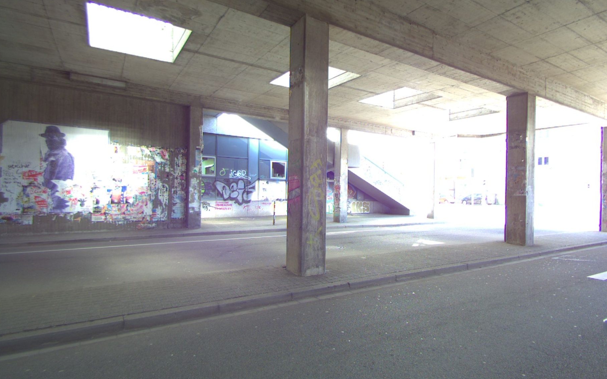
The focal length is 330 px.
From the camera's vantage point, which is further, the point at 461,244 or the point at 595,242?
the point at 595,242

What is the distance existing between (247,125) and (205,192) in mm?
4026

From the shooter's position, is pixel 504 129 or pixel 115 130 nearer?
pixel 504 129

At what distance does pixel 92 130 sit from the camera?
10.8 m

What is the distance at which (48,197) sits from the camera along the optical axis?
10151 millimetres

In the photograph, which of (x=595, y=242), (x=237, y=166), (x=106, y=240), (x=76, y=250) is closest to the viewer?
(x=76, y=250)

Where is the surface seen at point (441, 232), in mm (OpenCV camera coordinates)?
(5063, 1501, 12026)

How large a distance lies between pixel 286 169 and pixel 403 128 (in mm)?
14363

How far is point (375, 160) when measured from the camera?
2211 centimetres

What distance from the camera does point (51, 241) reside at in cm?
914

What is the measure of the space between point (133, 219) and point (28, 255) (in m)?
4.47

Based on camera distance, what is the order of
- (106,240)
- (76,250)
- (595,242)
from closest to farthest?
(76,250), (106,240), (595,242)

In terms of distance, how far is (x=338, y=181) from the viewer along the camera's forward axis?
15.9 meters

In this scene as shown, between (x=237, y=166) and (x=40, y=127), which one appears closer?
(x=40, y=127)

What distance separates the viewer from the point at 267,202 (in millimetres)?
17939

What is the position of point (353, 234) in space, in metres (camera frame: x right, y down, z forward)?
(1.69, 1.47, 11.07)

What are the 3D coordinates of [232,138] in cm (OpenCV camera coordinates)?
(-366, -253, 1690)

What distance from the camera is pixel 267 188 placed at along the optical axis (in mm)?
17915

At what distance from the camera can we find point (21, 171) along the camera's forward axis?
32.2ft

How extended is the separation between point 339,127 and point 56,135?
1115cm

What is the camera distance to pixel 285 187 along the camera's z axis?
219 inches

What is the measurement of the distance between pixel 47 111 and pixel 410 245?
11549mm

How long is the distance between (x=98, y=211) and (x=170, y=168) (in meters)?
2.65
